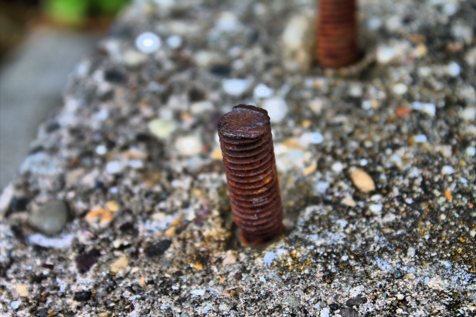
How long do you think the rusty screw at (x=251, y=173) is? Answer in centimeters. Around 3.4 cm long.
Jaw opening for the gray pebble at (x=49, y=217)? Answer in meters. It measures about 0.009 m.
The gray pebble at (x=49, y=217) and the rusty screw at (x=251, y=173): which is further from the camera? That's the gray pebble.
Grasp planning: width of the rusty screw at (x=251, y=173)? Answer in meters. Something like 0.012 m.
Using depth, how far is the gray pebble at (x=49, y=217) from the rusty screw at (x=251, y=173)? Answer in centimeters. Best guess: 6.6 cm.
